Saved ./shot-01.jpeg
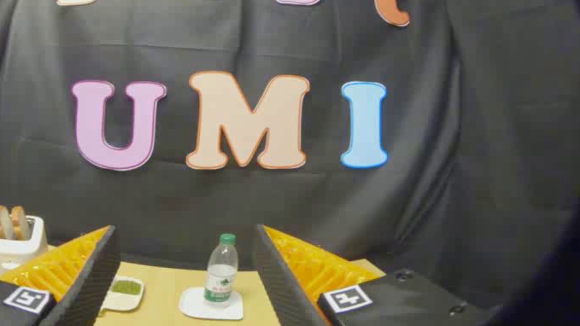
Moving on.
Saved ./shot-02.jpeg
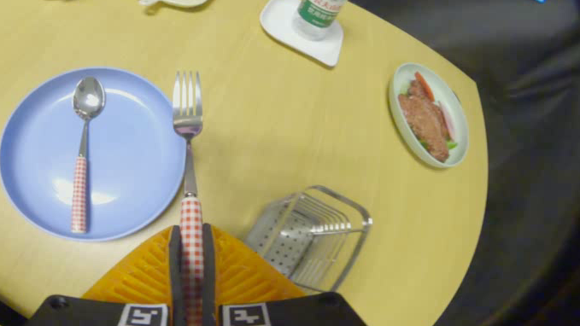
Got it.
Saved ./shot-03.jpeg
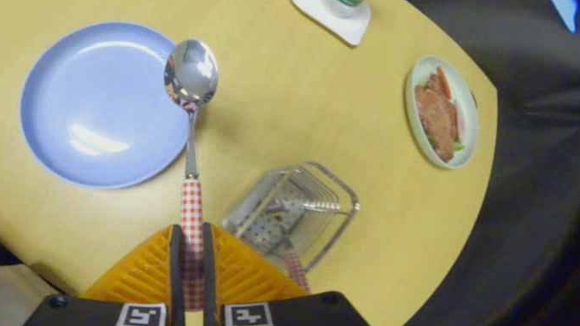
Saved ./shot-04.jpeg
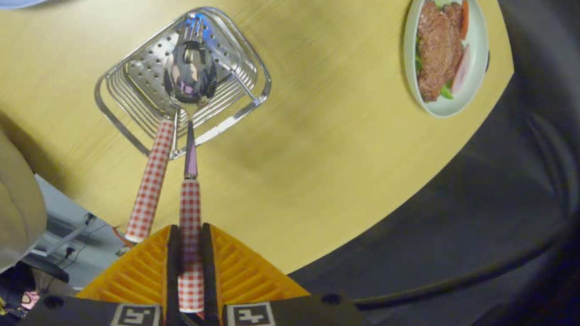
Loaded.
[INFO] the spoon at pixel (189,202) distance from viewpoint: 0.146 meters
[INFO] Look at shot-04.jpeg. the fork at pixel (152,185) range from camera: 0.145 meters
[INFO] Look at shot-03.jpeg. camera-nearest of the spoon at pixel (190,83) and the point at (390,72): The spoon at pixel (190,83)
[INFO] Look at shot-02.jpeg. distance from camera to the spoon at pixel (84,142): 0.231 meters
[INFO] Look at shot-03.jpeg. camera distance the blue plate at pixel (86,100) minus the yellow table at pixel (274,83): -0.089 meters
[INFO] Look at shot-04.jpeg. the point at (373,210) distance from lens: 0.445 meters
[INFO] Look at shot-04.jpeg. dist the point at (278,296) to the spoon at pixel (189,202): 0.081 meters
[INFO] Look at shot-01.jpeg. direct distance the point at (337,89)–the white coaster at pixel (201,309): 0.763 meters
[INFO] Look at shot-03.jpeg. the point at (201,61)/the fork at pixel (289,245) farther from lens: The fork at pixel (289,245)
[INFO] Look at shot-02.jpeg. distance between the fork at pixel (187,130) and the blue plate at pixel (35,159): 0.192 meters
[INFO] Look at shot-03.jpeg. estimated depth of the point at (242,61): 0.320 meters
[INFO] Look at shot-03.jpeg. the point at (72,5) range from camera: 0.242 meters
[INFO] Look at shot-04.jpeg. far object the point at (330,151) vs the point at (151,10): The point at (330,151)
